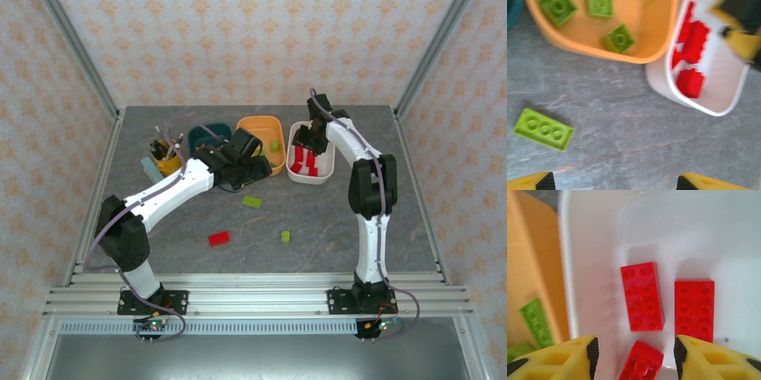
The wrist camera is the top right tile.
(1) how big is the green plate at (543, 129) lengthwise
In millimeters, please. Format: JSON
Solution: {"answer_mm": 64}
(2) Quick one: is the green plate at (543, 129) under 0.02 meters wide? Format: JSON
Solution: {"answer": false}
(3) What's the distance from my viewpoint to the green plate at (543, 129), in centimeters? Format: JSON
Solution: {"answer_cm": 22.1}
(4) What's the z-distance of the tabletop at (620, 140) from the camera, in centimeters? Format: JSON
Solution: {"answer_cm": 28.4}
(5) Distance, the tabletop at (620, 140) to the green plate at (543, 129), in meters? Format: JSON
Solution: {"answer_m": 0.116}
